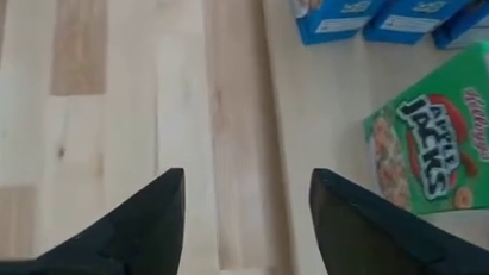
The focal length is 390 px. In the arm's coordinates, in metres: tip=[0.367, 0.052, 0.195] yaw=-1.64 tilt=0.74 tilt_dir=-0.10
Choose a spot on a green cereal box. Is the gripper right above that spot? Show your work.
Green cereal box: pixel (478, 136)
Where the gripper would land: (218, 240)
Offset right in the picture ≈ 0.109 m
Offset up in the picture ≈ 0.034 m
Picture right, in the arm's axes = (cos(yaw), sin(yaw)) = (cos(-1.64), sin(-1.64)) = (-0.069, -0.998)
Picture up, in the arm's axes = (-sin(yaw), cos(yaw)) = (0.998, -0.069)
Move = offset right * picture right + offset up * picture up = 0.109 * (-0.069, -0.998) + 0.034 * (0.998, -0.069) = (0.026, -0.111) m
New position = tip + move = (0.367, 0.052) + (0.026, -0.111) = (0.393, -0.059) m
Length of the move = sqrt(0.026^2 + (-0.111)^2) = 0.114 m
Lined up (within 0.02 m)? 0.114 >= 0.02, so no
